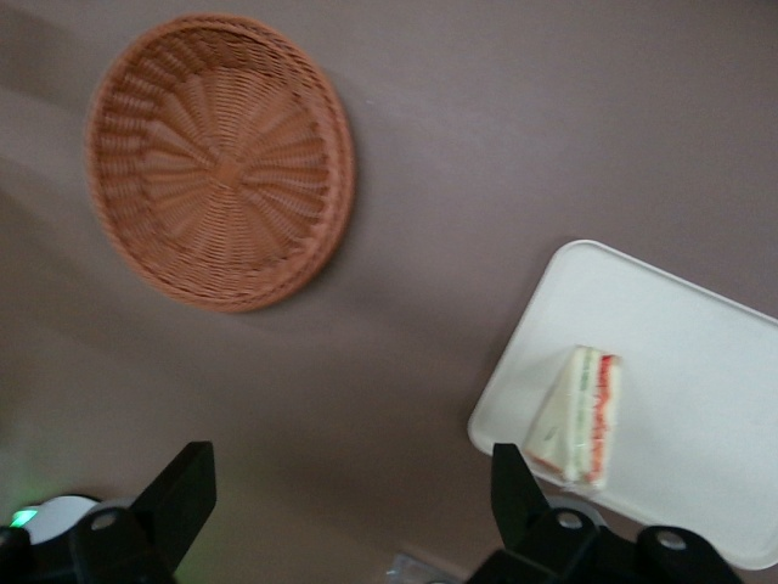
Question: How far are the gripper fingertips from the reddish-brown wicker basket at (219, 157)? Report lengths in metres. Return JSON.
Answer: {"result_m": 0.447}

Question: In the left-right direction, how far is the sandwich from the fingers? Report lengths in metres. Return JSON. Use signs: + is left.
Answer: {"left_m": -0.201}

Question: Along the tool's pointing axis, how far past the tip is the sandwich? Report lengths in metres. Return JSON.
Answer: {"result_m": 0.285}

